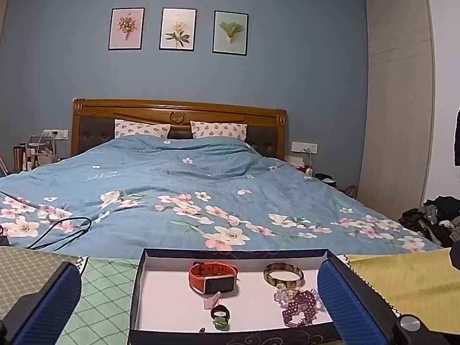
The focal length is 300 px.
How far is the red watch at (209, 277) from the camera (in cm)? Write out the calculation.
Actual size: about 6.4 cm
Edges: (188, 279), (236, 276)
Size in pixels = sqrt((236 - 188)^2 + (279 - 276)^2) = 48 px
Depth = focal length * actual size / size in pixels = 300 * 6.4 / 48 = 40.0 cm
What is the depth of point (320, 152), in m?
2.589
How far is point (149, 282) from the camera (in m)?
0.388
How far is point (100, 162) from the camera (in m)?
1.679
